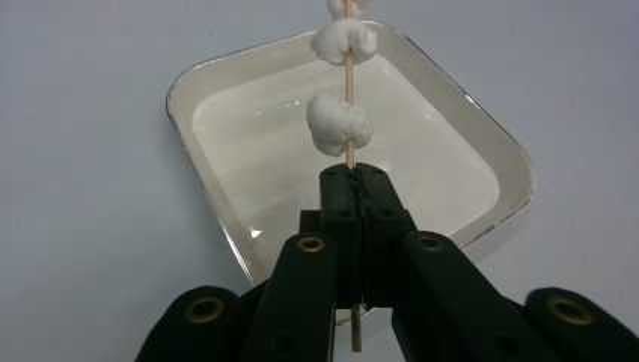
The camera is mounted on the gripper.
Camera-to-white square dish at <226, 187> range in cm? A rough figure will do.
16

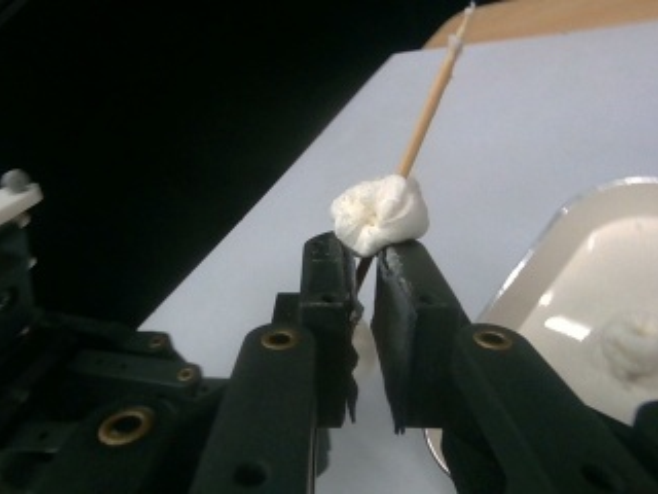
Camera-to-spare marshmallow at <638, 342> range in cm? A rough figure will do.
17

